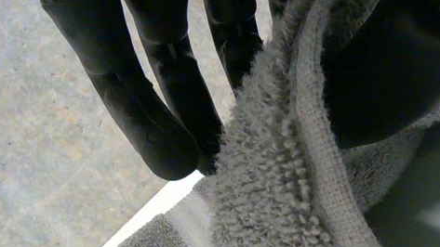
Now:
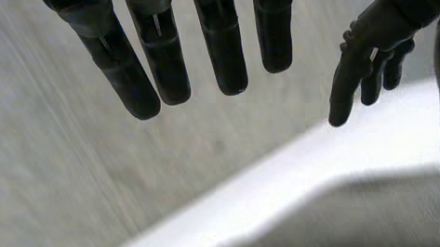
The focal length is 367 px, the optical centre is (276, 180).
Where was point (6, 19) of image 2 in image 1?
out of view
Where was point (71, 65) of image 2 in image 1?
out of view
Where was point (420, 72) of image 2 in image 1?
out of view
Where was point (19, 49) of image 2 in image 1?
out of view
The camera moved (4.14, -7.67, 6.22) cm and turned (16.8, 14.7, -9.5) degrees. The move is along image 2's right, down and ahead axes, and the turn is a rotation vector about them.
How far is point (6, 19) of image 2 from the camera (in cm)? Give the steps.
Same point in image 1: out of view, so can't triangulate
Depth by eye ≈ 51.9 cm
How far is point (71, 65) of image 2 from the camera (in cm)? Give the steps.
Same point in image 1: out of view, so can't triangulate
Depth by eye ≈ 56.5 cm
